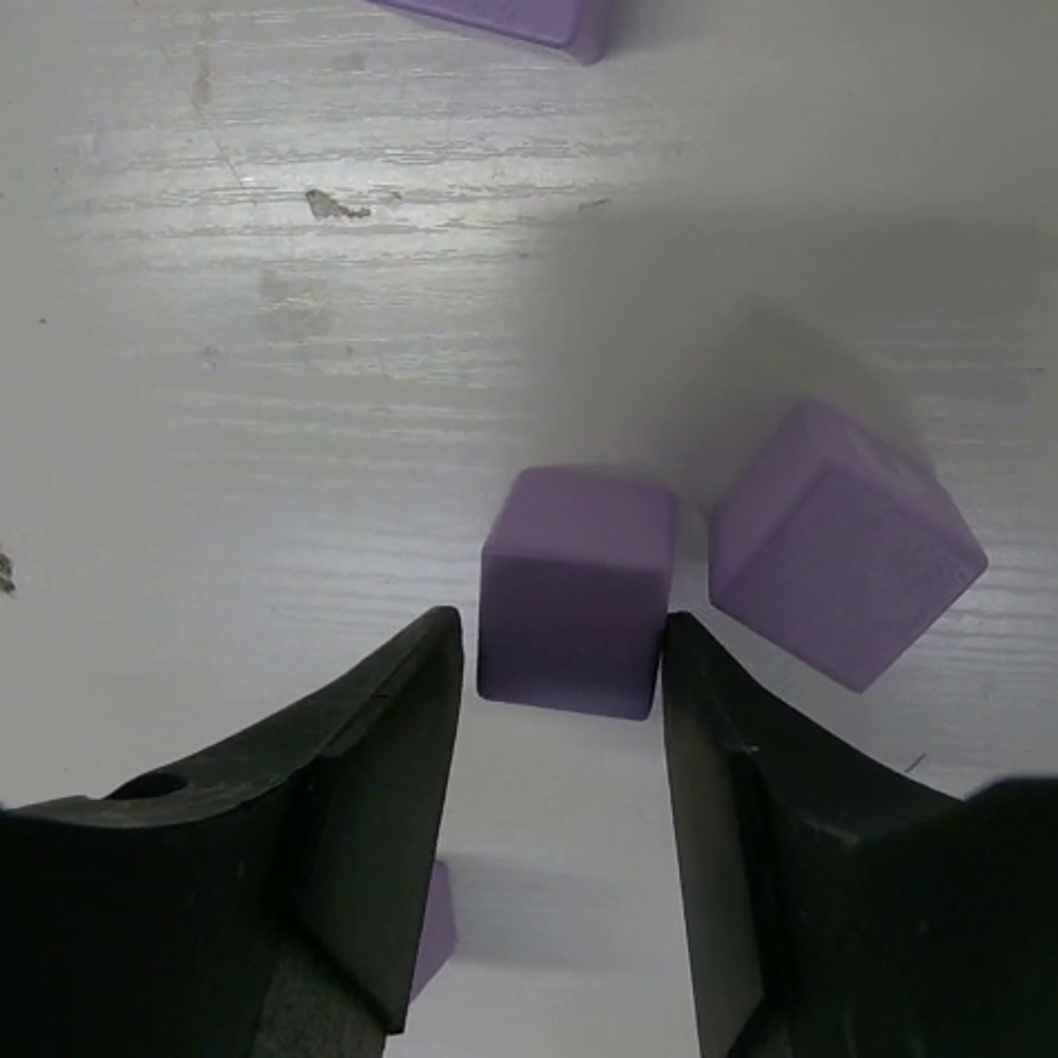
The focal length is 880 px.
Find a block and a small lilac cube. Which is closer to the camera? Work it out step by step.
Block: pixel (843, 546), depth ≈ 12.7 cm
Small lilac cube: pixel (442, 936), depth ≈ 20.9 cm
Comparison: 12.7 < 20.9
Closer to the camera: block
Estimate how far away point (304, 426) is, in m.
0.16
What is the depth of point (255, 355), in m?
0.15
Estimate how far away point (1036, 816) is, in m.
0.03
